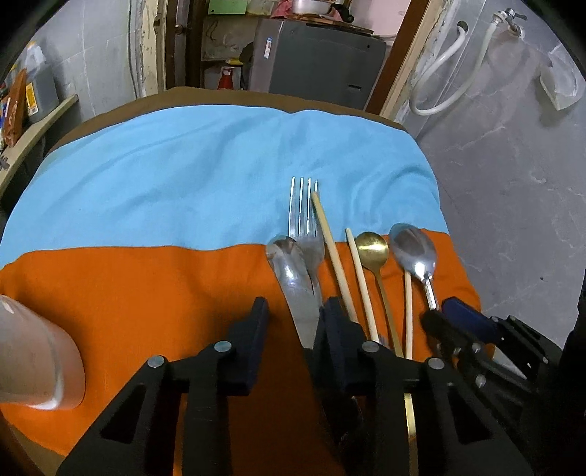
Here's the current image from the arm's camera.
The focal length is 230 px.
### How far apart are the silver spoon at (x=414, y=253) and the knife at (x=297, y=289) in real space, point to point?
9.7 cm

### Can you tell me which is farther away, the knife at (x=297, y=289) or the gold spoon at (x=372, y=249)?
The gold spoon

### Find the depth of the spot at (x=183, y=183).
14.5 cm

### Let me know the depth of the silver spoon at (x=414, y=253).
15.6 cm

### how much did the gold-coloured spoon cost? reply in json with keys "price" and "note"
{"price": null, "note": "can't tell the price from a photo"}

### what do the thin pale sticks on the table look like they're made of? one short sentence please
they look like they're made of wood or bamboo.

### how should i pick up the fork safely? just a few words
by the handle, not the prongs

